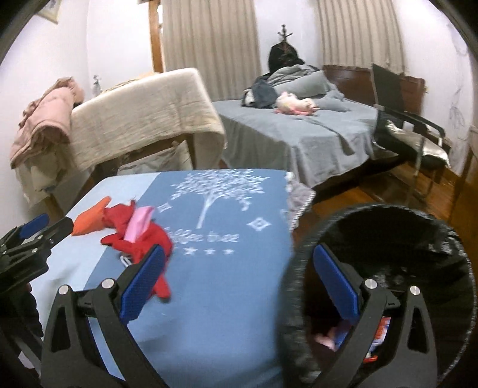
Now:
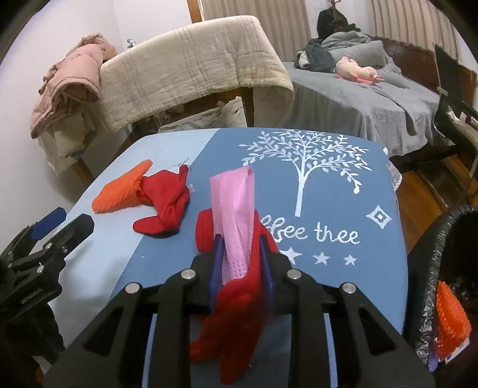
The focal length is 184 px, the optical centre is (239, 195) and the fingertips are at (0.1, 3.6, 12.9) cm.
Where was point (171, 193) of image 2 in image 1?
[125, 218]
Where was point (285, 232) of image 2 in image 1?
[189, 238]
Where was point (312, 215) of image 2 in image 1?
[208, 226]
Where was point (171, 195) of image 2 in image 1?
[125, 219]
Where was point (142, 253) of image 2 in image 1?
[106, 256]
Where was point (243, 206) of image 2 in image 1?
[142, 220]
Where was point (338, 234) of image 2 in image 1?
[224, 236]
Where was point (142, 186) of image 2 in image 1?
[105, 214]
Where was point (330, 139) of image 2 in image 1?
[238, 174]
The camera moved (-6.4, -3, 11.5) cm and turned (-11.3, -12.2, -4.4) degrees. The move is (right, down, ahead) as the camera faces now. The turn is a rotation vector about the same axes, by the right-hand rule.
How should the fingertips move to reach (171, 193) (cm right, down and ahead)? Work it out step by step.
In image 1: (125, 218)
Lens distortion: too large to triangulate
Depth by eye: about 20.0 cm
Right of the camera: about -7.8 cm
Down from the camera: about -0.2 cm
From the fingertips = (right, down, depth) - fingertips = (-7.8, -0.2, 20.0) - (0.1, 3.6, 12.9) = (-7.9, -3.8, 7.1) cm
If I closed now, would that point be between the fingertips? no
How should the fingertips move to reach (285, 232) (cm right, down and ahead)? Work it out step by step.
In image 1: (189, 238)
Lens distortion: too large to triangulate
Depth by eye: about 17.3 cm
Right of the camera: about 4.5 cm
Down from the camera: about 3.6 cm
From the fingertips = (right, down, depth) - fingertips = (4.5, 3.6, 17.3) - (0.1, 3.6, 12.9) = (4.4, 0.0, 4.4) cm
If I closed now, would that point be between the fingertips? no
